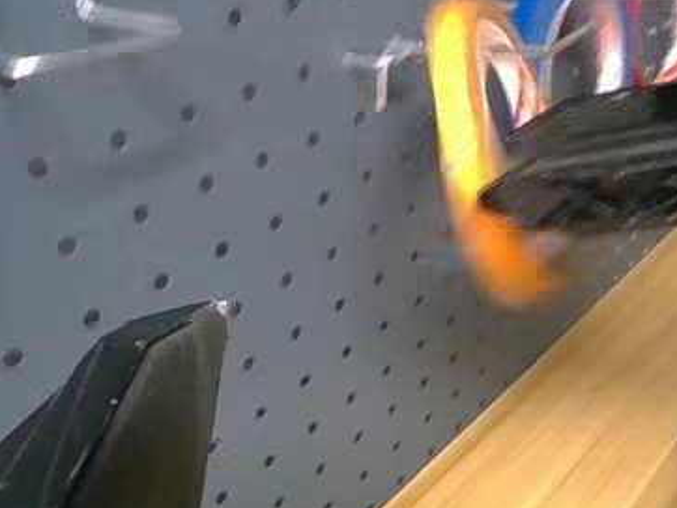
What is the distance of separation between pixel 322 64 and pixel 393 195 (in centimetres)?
7.4

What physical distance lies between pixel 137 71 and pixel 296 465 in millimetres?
190

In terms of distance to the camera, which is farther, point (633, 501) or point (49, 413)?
point (633, 501)

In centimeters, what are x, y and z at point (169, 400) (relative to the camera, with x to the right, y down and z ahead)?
(-1.9, 1.6, 8.4)

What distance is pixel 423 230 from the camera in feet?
1.176

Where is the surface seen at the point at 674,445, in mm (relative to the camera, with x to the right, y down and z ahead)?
(181, 104, 381)

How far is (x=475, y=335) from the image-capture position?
1.368ft

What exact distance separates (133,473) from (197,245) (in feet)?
0.651

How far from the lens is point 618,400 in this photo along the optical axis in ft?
1.365

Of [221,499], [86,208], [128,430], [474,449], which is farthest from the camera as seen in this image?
[474,449]

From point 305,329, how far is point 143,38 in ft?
0.457

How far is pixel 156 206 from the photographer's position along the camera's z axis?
25.3 centimetres

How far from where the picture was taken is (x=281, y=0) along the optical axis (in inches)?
10.41

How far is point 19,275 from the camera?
0.227 m

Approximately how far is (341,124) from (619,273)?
0.307 m

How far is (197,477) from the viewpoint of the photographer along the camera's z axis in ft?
0.301

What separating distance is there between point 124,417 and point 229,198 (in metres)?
0.203

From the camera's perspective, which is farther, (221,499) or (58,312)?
(221,499)

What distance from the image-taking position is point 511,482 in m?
0.378

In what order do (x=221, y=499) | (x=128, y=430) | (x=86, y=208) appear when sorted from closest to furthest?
1. (x=128, y=430)
2. (x=86, y=208)
3. (x=221, y=499)

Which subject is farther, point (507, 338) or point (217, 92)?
point (507, 338)

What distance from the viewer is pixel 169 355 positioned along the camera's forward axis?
0.085 metres

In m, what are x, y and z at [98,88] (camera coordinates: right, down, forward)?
(-0.071, -0.049, 0.227)
